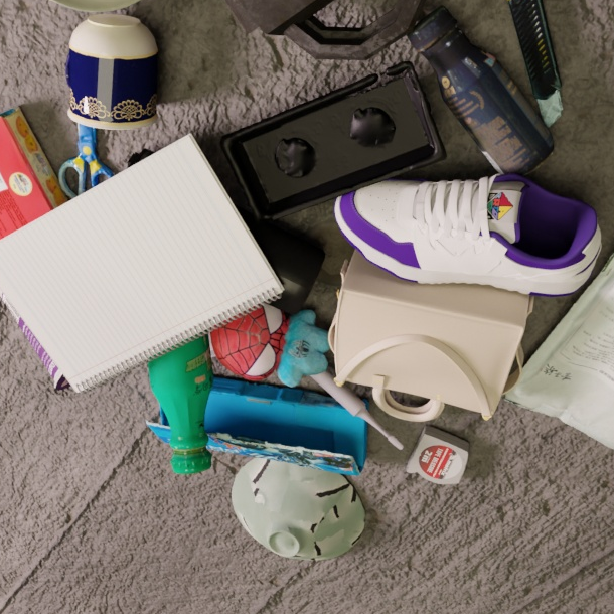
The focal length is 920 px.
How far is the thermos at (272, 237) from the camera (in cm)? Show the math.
Opposite edges: (141, 150), (304, 306)
Actual size across the line of sight ≈ 22.7 cm
Size in pixels = √((304 − 141)² + (306 − 150)²) = 226 px
Depth = focal length × actual size / size in pixels = 920 × 22.7 / 226 = 92.4 cm
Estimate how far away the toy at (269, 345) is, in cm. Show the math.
Opposite edges: (209, 337), (329, 350)
Actual size across the line of sight ≈ 12.7 cm
Size in pixels = √((329 − 209)² + (350 − 337)²) = 121 px
Depth = focal length × actual size / size in pixels = 920 × 12.7 / 121 = 96.6 cm
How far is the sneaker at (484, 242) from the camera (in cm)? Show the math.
Opposite edges: (334, 214), (600, 242)
Actual size across the line of sight ≈ 23.9 cm
Size in pixels = √((600 − 334)² + (242 − 214)²) = 267 px
Depth = focal length × actual size / size in pixels = 920 × 23.9 / 267 = 82.4 cm
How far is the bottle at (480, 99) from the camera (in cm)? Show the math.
Opposite edges: (421, 19), (536, 166)
Actual size across the line of sight ≈ 16.2 cm
Size in pixels = √((536 − 421)² + (166 − 19)²) = 187 px
Depth = focal length × actual size / size in pixels = 920 × 16.2 / 187 = 79.7 cm
